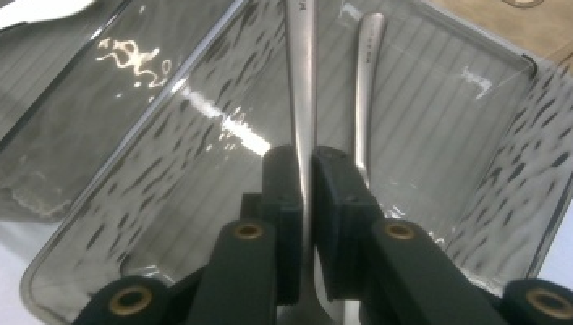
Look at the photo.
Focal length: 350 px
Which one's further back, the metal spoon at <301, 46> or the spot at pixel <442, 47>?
spot at pixel <442, 47>
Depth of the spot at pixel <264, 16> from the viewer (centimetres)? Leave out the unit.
17.5
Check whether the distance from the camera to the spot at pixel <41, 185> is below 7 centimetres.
no
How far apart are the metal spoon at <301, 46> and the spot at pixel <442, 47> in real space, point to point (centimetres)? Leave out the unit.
18.2
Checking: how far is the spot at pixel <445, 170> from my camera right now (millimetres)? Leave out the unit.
216
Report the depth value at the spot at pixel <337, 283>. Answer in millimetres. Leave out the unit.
79
